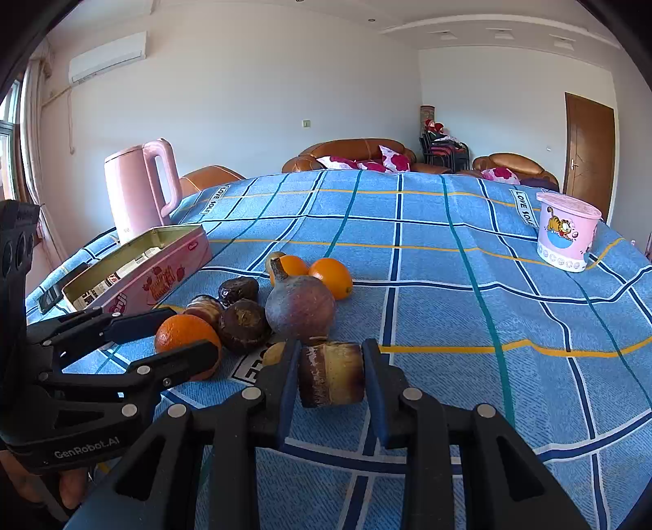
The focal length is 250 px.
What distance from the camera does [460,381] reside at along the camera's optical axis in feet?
0.41

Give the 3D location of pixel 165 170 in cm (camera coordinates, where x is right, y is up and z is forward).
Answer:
(-33.5, 22.5, 39.6)

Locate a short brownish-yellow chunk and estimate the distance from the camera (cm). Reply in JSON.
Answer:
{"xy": [331, 374], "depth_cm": 10.7}

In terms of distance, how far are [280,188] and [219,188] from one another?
175mm

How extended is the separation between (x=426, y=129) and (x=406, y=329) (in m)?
4.25

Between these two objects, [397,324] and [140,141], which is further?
[140,141]

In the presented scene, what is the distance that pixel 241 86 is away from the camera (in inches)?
73.10

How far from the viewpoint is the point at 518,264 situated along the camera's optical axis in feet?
0.77

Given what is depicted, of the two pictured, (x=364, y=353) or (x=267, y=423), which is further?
(x=364, y=353)

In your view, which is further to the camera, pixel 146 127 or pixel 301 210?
pixel 146 127

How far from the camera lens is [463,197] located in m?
0.35

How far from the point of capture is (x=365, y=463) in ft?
0.31

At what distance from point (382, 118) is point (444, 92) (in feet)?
4.80

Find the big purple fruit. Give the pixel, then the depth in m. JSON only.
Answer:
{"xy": [299, 307], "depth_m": 0.152}

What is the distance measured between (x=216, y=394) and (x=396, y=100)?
430.8 centimetres

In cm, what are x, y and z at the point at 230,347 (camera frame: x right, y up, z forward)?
(-6.7, -4.6, 15.7)

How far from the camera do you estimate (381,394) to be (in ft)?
0.26

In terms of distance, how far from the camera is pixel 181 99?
5.136 feet

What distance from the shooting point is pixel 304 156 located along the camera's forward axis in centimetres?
244.2
